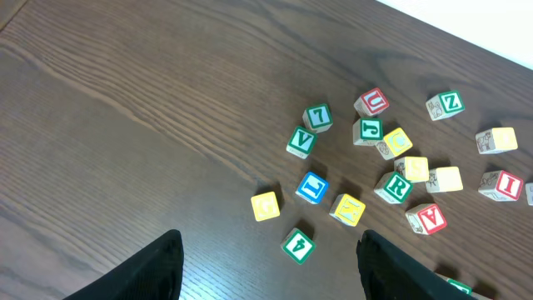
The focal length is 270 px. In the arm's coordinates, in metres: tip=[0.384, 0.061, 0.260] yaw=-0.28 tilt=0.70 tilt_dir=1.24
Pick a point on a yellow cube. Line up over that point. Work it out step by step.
Yellow cube: pixel (265, 207)
Spot straight below the gripper: (258, 224)
Error right in the picture ≈ 0.008 m
Error up in the picture ≈ 0.021 m
Picture right, in the arm's axes = (cos(yaw), sin(yaw)) = (cos(-0.28), sin(-0.28)) = (0.961, -0.276)
Picture up, in the arm's axes = (-sin(yaw), cos(yaw)) = (0.276, 0.961)
Move = error right × picture right + error up × picture up = 0.008 × (0.961, -0.276) + 0.021 × (0.276, 0.961) = (0.013, 0.018) m
Goal = tip + move = (0.384, 0.061) + (0.013, 0.018) = (0.397, 0.079) m
Length of the move = √(0.013² + 0.018²) = 0.022 m
Lined up before moving (within 0.02 m)? 0.022 ≥ 0.02, so no
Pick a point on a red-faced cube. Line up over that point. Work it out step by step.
Red-faced cube: pixel (425, 216)
Spot straight below the gripper: (258, 224)
Error right in the picture ≈ 0.206 m
Error up in the picture ≈ 0.012 m
Picture right, in the arm's axes = (cos(yaw), sin(yaw)) = (cos(-0.28), sin(-0.28)) = (0.961, -0.276)
Picture up, in the arm's axes = (-sin(yaw), cos(yaw)) = (0.276, 0.961)
Move = error right × picture right + error up × picture up = 0.206 × (0.961, -0.276) + 0.012 × (0.276, 0.961) = (0.201, -0.045) m
Goal = tip + move = (0.384, 0.061) + (0.201, -0.045) = (0.585, 0.016) m
Length of the move = √(0.201² + (-0.045)²) = 0.206 m
Lined up before moving (within 0.02 m)? 0.206 ≥ 0.02, so no
